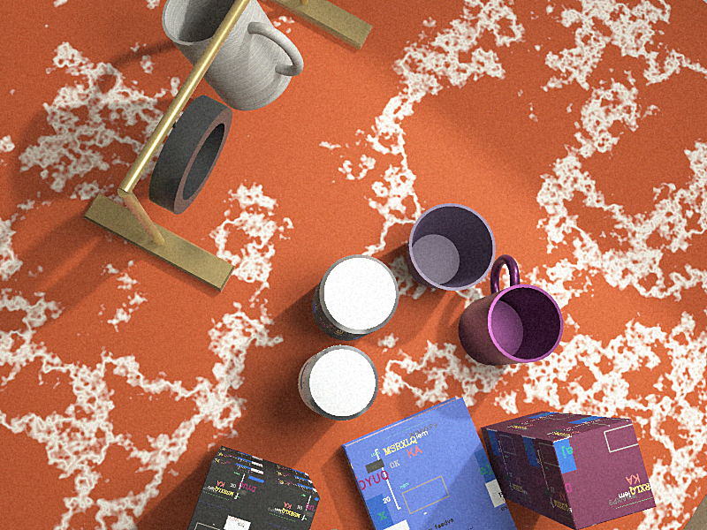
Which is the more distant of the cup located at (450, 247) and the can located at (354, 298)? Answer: the cup
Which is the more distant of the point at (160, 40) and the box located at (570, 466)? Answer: the point at (160, 40)
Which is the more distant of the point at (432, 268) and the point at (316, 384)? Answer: the point at (432, 268)
